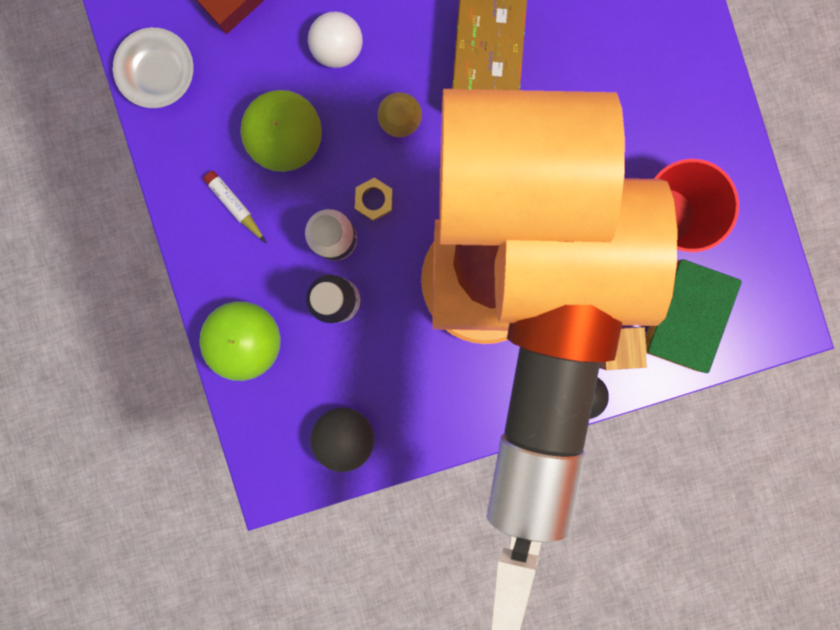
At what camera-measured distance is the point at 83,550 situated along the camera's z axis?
79.79 inches

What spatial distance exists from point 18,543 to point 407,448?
4.176 feet

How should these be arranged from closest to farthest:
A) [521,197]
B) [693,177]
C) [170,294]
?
[521,197]
[693,177]
[170,294]

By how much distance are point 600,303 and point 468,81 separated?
41.4 cm

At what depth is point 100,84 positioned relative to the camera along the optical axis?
79.76 inches

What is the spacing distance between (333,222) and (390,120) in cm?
13.9

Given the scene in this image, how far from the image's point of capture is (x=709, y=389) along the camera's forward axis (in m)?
2.03

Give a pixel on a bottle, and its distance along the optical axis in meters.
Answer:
(330, 235), 0.976 meters

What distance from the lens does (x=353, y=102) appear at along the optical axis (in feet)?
3.55

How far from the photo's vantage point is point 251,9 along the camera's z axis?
107.6 centimetres

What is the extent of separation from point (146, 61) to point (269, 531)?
1182 mm

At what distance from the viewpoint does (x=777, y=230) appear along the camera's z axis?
3.552ft

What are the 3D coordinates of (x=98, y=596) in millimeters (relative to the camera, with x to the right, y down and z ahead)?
(-646, 566, 2027)

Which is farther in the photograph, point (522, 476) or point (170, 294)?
point (170, 294)

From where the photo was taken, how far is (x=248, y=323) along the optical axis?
3.320 ft

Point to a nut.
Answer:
(368, 187)

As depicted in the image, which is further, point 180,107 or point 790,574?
point 790,574

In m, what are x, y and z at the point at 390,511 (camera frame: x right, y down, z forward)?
(-0.059, 0.395, 2.027)

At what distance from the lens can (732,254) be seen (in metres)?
1.08
